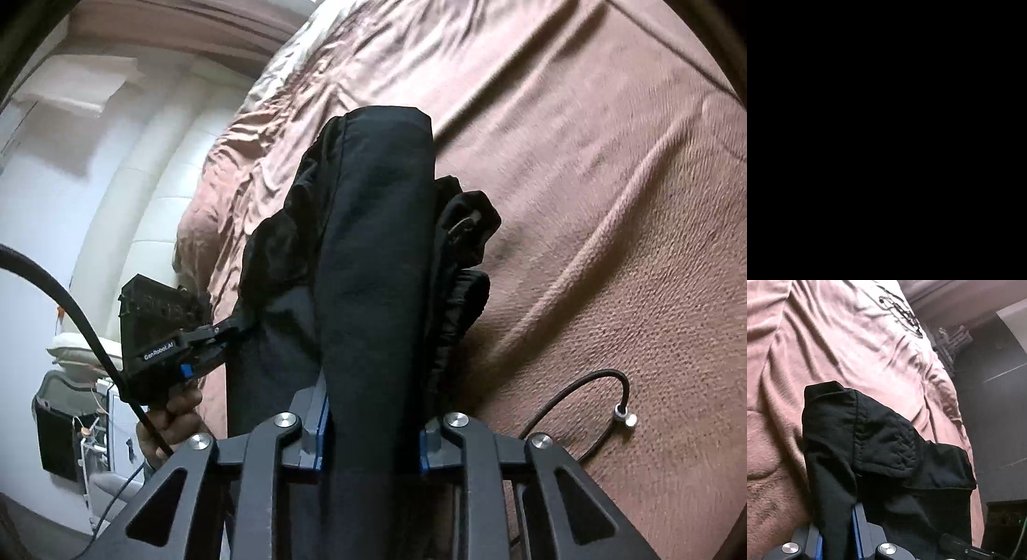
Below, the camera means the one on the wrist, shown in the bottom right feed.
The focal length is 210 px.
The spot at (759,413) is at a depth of fourteen centimetres.
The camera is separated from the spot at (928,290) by one hundred thirty-four centimetres.
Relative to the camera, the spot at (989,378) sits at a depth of one hundred sixty-seven centimetres.
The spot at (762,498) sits eleven centimetres from the camera.
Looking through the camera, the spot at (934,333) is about one hundred fifty-nine centimetres away.
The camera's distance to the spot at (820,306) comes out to twenty-nine centimetres.
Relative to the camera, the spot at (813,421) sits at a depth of twelve centimetres.
